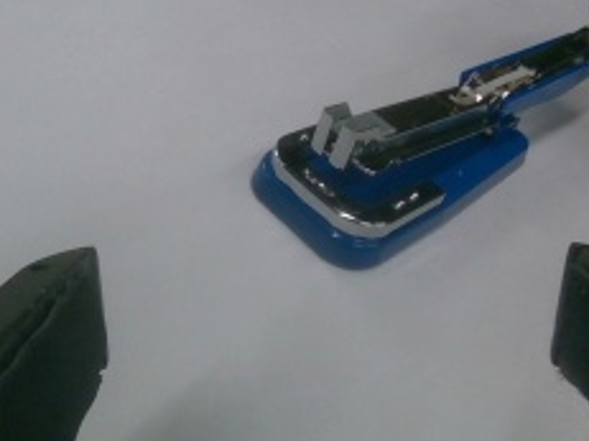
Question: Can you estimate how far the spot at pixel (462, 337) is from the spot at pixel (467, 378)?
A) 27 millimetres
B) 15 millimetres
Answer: B

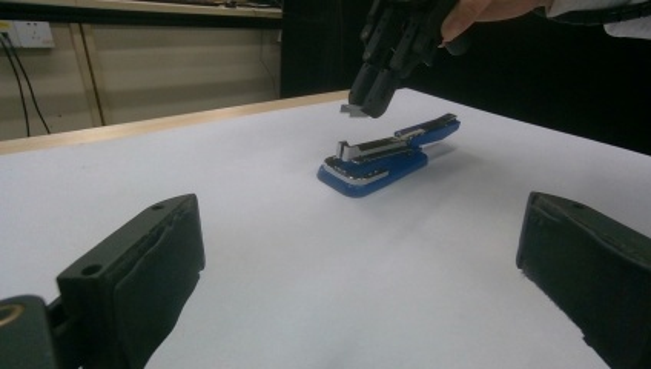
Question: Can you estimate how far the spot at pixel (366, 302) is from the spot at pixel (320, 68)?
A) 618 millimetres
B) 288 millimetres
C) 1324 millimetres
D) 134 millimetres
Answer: C

